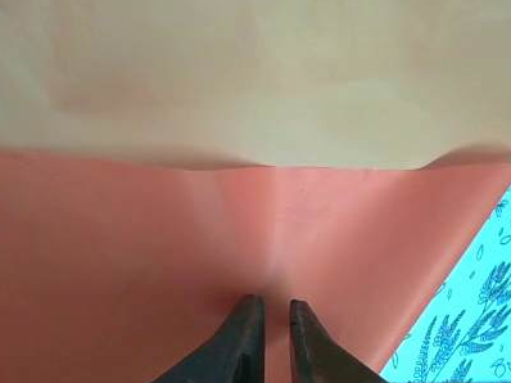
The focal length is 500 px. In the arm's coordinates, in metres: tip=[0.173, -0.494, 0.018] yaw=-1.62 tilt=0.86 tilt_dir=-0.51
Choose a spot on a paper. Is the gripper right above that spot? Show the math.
Paper: pixel (206, 50)
Going straight down, the gripper lands at: (269, 304)
Error right in the image ~ -0.021 m
Error up in the image ~ 0.070 m
Image right, in the arm's axes = (cos(yaw), sin(yaw)) = (cos(-1.62), sin(-1.62)) = (-0.049, -0.999)
Image up, in the arm's axes = (-sin(yaw), cos(yaw)) = (0.999, -0.049)
Move = error right * image right + error up * image up = -0.021 * (-0.049, -0.999) + 0.070 * (0.999, -0.049) = (0.071, 0.018) m
Target = tip + move = (0.173, -0.494) + (0.071, 0.018) = (0.244, -0.476) m
Length of the move = sqrt(0.071**2 + 0.018**2) = 0.073 m
Lined up (within 0.02 m)? 0.073 >= 0.02, so no
